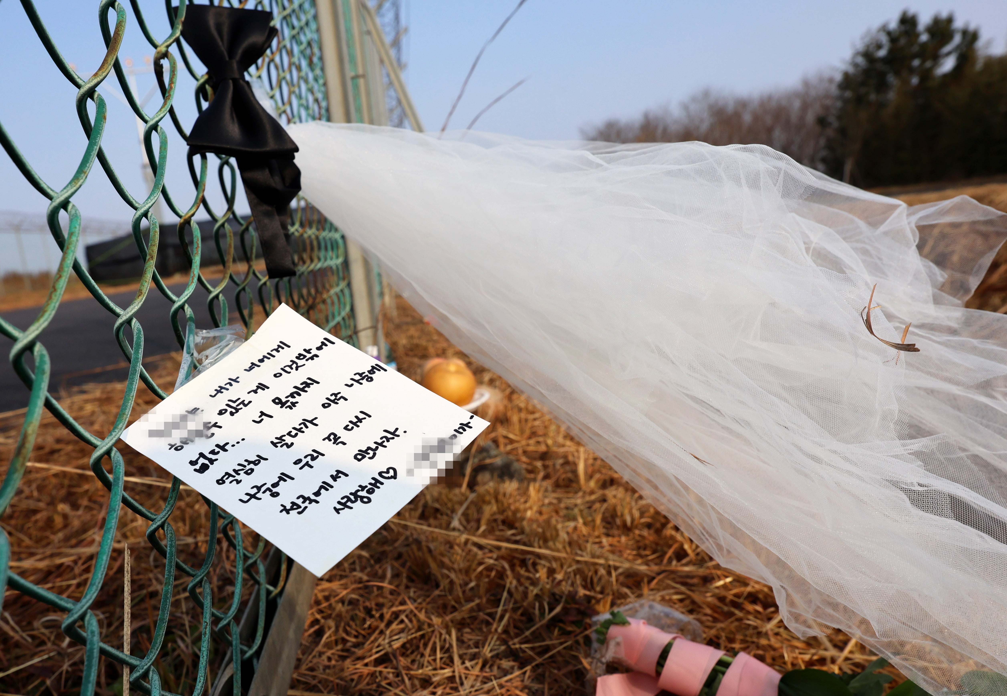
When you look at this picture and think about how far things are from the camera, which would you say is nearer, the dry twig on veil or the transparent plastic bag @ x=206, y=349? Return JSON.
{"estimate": "transparent plastic bag"}

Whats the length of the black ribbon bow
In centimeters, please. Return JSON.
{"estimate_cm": 15.6}

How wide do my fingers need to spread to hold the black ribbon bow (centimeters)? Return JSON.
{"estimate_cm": 4.9}

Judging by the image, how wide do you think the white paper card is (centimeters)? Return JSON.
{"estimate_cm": 10.8}

